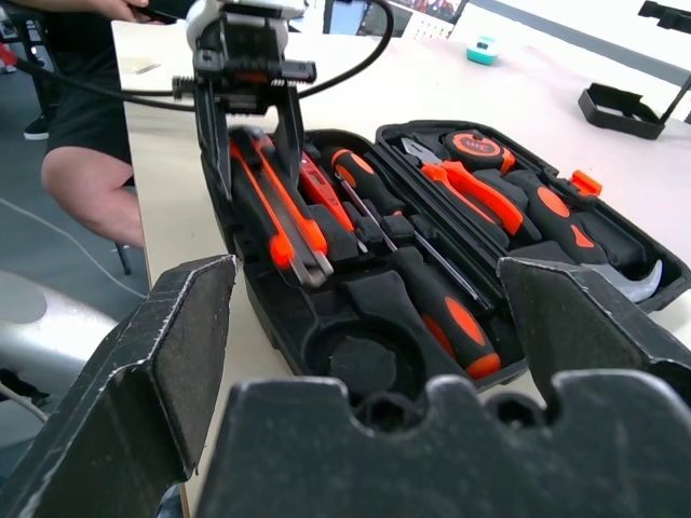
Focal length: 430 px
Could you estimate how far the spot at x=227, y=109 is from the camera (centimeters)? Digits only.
27.0
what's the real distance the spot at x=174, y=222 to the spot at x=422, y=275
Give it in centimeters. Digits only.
16.2
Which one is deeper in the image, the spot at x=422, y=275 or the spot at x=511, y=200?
spot at x=511, y=200
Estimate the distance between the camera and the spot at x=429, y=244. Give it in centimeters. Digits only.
27.4
